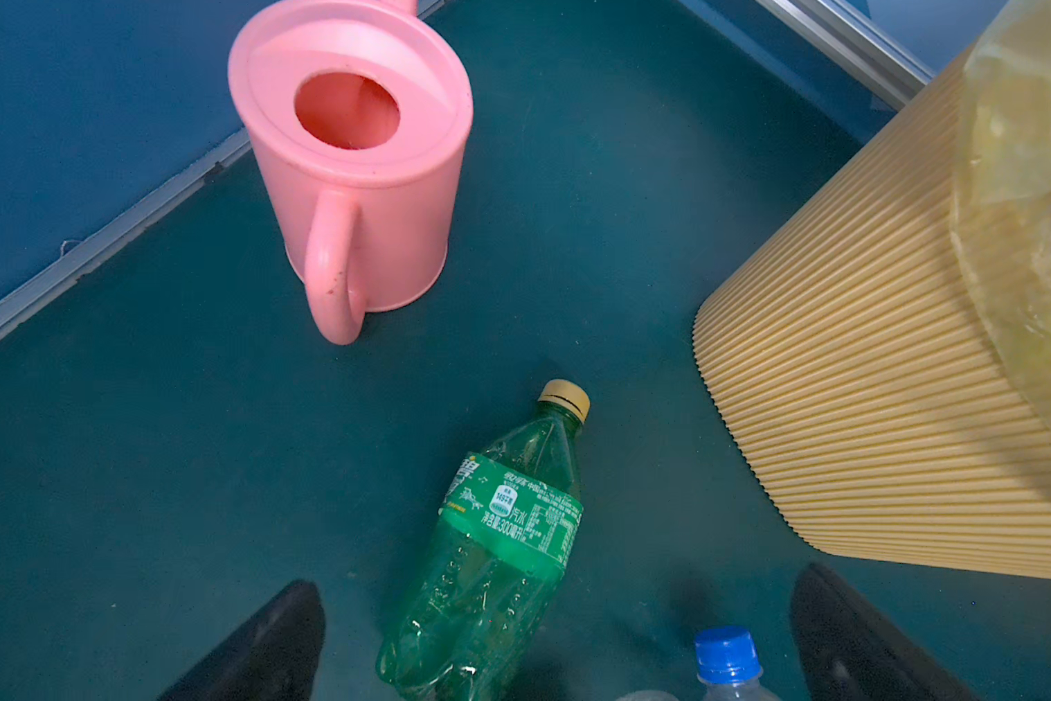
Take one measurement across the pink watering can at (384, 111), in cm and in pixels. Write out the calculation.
Physical size ≈ 8.6 cm
Edge pixels: (249, 132), (472, 99)
Size in the image = √((472 − 249)² + (132 − 99)²) = 225 px
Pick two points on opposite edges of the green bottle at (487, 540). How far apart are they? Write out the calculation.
Physical size ≈ 6.3 cm
Edge pixels: (437, 519), (563, 573)
Size in the image = √((563 − 437)² + (573 − 519)²) = 137 px
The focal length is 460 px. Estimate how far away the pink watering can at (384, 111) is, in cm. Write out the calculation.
Depth = focal length × physical size / size in the image = 460 × 8.6 / 225 = 17.6 cm
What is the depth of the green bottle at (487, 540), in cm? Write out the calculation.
Depth = focal length × physical size / size in the image = 460 × 6.3 / 137 = 21.2 cm
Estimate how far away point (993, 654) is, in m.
0.33
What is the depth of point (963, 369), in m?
0.18
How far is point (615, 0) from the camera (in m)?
0.45
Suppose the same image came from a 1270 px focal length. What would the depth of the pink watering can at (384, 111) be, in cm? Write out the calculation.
Depth = focal length × physical size / size in the image = 1270 × 8.6 / 225 = 48.5 cm
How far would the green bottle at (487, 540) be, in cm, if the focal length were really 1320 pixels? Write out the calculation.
Depth = focal length × physical size / size in the image = 1320 × 6.3 / 137 = 60.7 cm
